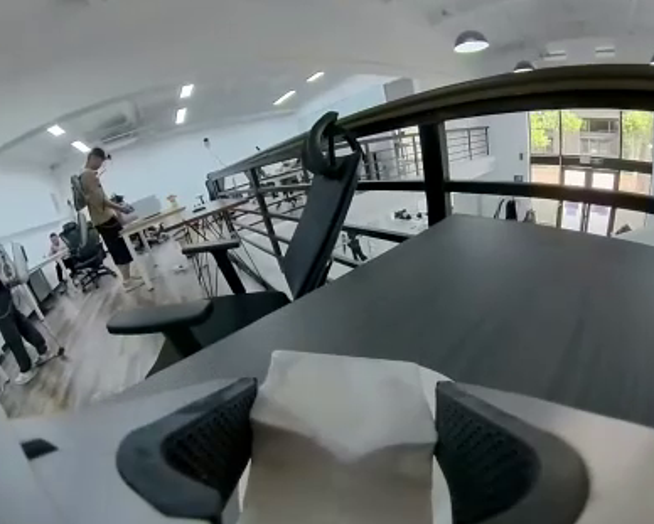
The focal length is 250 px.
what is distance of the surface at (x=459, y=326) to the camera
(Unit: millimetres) About 225 mm from the camera.
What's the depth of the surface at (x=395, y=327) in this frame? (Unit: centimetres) Close to 24.7 cm.
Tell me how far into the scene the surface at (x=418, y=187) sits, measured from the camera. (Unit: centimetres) Approximately 67.3 cm.
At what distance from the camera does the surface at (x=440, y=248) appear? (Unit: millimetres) 375 mm from the camera.
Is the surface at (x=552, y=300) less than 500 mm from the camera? yep
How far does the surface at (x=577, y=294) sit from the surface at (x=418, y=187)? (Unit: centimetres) Close to 52.6 cm.
